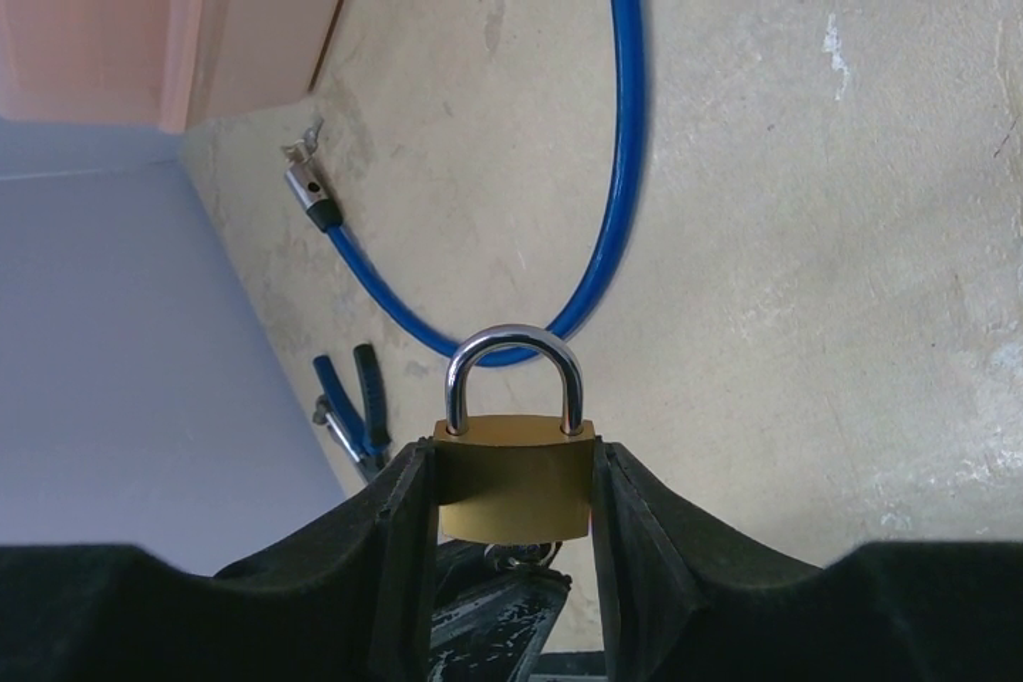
Determine whether the padlock is wider than 10 cm.
(1) Yes
(2) No
(2)
